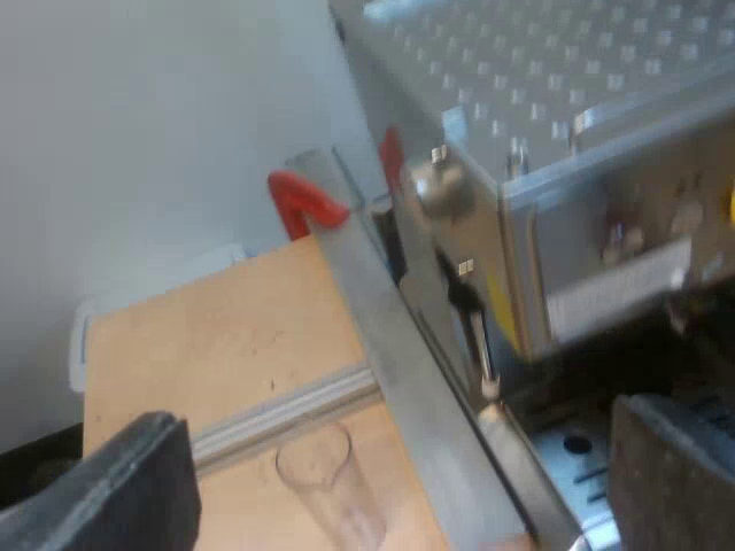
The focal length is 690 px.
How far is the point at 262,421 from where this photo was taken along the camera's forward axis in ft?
1.967

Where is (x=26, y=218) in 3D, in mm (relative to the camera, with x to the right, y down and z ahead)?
(-404, -86, 812)

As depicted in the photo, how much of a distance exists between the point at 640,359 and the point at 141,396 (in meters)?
0.461

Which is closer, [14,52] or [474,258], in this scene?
[474,258]

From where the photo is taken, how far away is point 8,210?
0.801m

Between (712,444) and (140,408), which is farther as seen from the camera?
(140,408)

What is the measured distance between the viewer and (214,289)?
30.78 inches

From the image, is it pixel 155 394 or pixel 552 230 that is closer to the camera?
pixel 552 230

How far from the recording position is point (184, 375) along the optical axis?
0.694 m

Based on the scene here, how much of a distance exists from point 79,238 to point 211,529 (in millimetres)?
447

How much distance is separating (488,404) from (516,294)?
227 mm

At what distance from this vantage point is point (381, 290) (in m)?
0.641

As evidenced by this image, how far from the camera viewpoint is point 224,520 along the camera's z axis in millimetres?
564

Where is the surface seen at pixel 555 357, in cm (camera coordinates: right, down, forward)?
(12.8, 4.7, 50.2)

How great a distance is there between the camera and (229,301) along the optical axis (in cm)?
76.0

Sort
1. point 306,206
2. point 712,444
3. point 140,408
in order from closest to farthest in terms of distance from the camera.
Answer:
point 712,444
point 140,408
point 306,206

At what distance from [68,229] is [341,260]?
36.8cm

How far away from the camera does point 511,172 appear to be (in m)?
0.274

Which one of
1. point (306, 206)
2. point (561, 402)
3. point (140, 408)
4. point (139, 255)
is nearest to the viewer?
point (561, 402)

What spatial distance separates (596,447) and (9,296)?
720mm

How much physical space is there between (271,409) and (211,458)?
0.064 m

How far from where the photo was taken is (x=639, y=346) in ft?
1.698

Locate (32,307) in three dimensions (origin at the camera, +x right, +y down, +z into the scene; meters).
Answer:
(-0.431, 0.018, 0.881)
